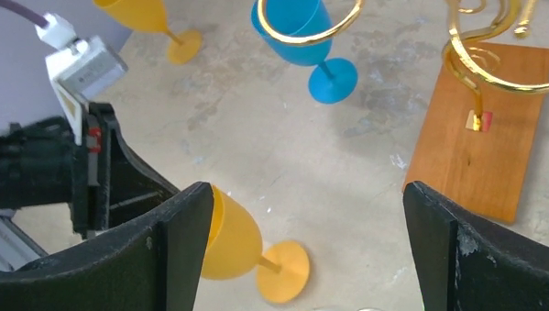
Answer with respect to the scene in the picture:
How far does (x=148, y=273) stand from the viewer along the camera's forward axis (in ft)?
0.310

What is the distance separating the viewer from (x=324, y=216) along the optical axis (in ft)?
1.645

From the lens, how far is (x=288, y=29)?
19.07 inches

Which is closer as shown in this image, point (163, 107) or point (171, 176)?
point (171, 176)

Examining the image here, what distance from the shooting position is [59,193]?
0.314 meters

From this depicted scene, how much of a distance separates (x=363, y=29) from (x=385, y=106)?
0.449 ft

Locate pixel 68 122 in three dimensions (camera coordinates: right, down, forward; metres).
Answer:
(-0.153, -0.025, 0.310)

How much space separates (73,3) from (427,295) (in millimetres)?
834

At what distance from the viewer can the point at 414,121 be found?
493mm

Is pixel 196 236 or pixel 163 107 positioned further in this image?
pixel 163 107

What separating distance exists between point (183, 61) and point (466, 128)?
495 millimetres

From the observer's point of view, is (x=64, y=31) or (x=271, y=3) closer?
(x=64, y=31)

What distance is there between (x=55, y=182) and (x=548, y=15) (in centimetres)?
56.2

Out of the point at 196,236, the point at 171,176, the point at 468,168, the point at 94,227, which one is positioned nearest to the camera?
the point at 196,236

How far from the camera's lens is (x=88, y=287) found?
7.1 cm

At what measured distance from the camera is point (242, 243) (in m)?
0.370

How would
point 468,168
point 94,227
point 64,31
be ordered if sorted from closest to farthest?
1. point 64,31
2. point 94,227
3. point 468,168

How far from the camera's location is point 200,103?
26.39 inches

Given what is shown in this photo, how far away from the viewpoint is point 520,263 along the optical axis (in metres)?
0.069

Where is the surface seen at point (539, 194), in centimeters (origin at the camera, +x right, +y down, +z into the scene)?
(28.4, 4.2, 40.1)

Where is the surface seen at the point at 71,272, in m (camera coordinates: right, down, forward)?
(-0.034, 0.020, 0.071)

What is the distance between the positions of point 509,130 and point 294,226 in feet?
0.917

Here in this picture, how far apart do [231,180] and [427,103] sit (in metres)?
0.292
